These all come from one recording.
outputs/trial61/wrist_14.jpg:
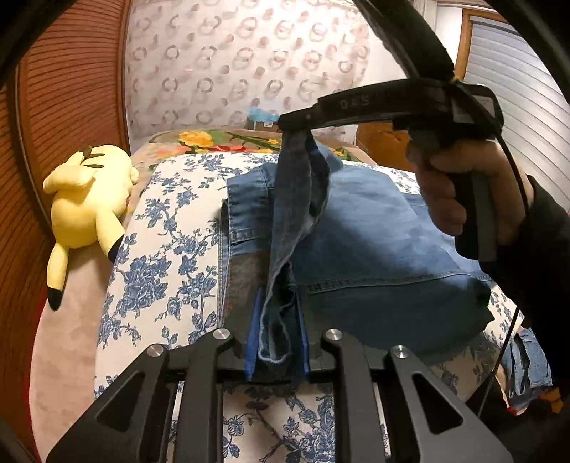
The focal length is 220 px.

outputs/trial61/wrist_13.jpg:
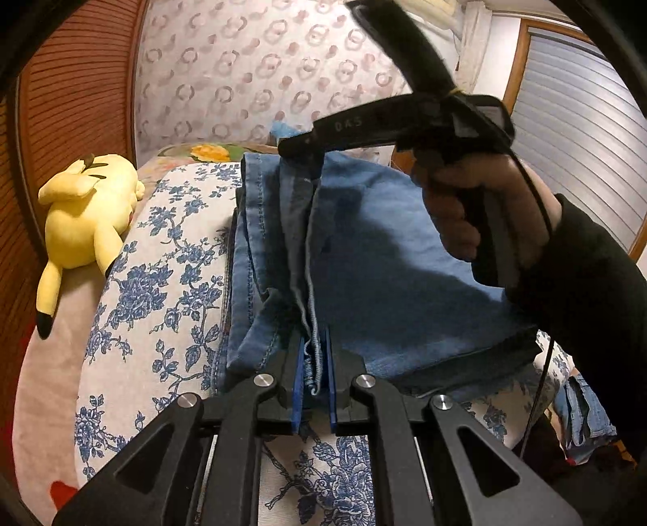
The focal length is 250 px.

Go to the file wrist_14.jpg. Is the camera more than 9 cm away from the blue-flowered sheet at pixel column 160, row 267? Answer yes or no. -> Yes
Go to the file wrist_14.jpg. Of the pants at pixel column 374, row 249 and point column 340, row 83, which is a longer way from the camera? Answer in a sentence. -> I'd go with point column 340, row 83.
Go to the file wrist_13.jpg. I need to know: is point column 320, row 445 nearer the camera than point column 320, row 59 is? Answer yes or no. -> Yes
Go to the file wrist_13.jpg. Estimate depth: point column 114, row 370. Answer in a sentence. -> The depth is 11.2 cm.
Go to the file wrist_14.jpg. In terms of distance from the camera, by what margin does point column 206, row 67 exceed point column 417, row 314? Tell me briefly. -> Roughly 120.1 cm.
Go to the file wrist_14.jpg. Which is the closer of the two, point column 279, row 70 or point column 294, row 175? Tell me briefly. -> Point column 294, row 175.
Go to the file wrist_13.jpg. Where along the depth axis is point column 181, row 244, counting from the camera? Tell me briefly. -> Approximately 20.9 cm.
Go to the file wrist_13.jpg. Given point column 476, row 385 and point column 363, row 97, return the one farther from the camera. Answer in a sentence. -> Point column 363, row 97 is the farther one.
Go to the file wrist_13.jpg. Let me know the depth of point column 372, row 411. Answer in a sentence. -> It's roughly 6.5 cm from the lens.
